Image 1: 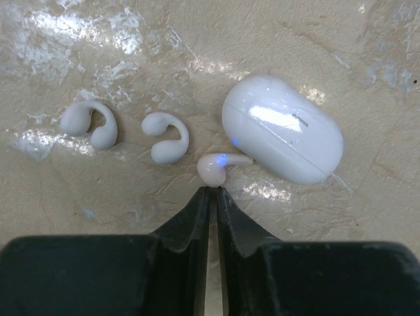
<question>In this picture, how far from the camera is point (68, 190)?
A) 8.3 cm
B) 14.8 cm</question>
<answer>B)</answer>
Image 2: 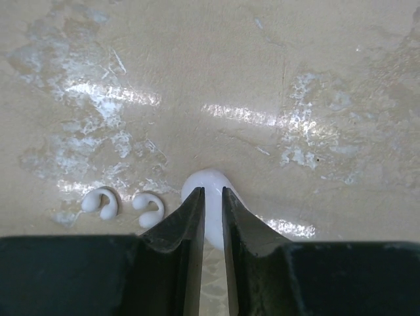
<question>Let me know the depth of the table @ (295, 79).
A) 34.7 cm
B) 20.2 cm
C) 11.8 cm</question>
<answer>B)</answer>
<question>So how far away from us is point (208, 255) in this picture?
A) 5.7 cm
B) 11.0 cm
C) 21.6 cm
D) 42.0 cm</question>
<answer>C)</answer>
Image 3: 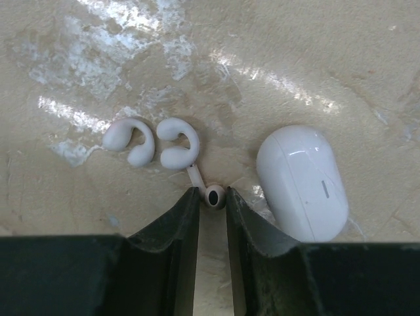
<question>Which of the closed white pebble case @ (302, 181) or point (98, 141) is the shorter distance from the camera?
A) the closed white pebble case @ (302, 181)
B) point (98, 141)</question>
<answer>A)</answer>
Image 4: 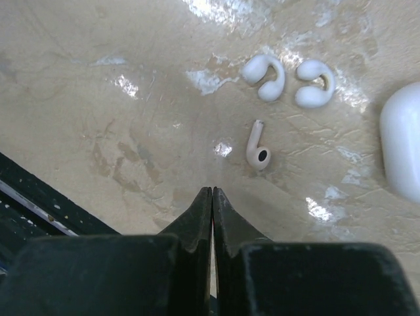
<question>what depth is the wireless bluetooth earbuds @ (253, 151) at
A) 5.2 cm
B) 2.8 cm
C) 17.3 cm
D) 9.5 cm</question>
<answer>C)</answer>
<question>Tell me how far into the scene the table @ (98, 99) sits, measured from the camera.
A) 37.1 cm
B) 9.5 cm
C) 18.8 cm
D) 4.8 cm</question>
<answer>C)</answer>
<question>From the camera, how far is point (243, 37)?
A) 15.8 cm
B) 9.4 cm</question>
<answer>A)</answer>
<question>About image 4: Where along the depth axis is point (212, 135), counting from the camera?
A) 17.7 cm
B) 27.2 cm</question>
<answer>A)</answer>
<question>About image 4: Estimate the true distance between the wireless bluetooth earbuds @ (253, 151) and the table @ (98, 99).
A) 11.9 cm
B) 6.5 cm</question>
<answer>A)</answer>
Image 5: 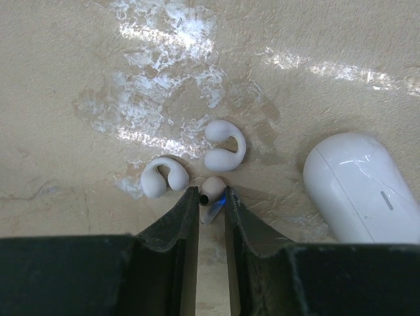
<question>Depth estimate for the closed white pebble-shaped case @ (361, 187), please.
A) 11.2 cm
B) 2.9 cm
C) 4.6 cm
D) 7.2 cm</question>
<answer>A)</answer>
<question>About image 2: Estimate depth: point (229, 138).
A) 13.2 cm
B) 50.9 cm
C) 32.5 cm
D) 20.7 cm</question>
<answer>D)</answer>
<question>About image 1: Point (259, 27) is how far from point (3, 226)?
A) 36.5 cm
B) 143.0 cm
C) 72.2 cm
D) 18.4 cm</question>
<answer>D)</answer>
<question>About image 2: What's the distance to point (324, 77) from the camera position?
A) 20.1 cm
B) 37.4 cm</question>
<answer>A)</answer>
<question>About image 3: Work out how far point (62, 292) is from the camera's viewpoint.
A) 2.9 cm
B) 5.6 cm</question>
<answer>A)</answer>
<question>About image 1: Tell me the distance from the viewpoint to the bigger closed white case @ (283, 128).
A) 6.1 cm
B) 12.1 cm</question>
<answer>B)</answer>
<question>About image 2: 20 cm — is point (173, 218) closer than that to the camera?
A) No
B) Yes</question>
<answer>B)</answer>
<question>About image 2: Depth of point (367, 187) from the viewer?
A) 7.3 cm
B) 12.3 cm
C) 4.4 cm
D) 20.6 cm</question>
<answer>D)</answer>
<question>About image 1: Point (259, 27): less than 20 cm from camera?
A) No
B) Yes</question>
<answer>B)</answer>
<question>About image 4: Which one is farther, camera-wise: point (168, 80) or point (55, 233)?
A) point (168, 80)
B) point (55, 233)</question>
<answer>B)</answer>
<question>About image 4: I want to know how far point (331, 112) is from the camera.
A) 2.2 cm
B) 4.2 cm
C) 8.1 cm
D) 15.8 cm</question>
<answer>D)</answer>
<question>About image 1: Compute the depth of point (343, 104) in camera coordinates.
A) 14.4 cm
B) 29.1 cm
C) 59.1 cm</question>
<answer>A)</answer>
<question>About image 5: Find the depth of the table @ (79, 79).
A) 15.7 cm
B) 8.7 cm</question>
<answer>A)</answer>
